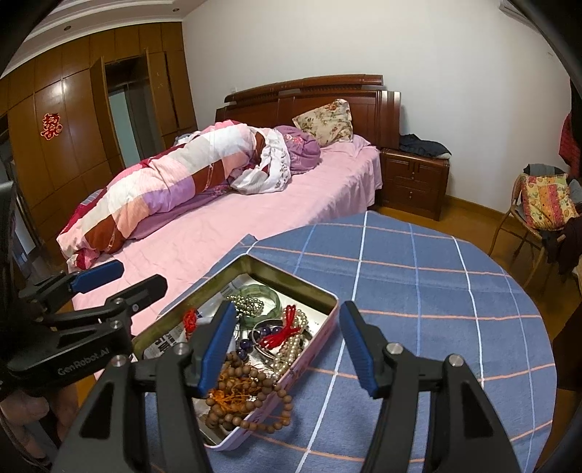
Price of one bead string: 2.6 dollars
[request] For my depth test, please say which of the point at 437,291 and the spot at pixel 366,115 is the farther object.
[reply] The spot at pixel 366,115
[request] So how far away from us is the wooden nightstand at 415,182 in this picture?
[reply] 1389 mm
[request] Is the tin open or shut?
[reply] The tin is open.
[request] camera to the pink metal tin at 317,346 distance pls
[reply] 211 mm
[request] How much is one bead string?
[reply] One bead string costs 2.6 dollars.
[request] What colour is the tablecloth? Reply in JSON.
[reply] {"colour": "blue"}
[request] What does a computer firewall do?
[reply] A firewall monitors network traffic and blocks connections that aren't allowed.
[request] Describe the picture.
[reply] A gripper is held over a table with a tin of bead jewellery on it, in a bedroom with a bed, a nightstand and a chair.
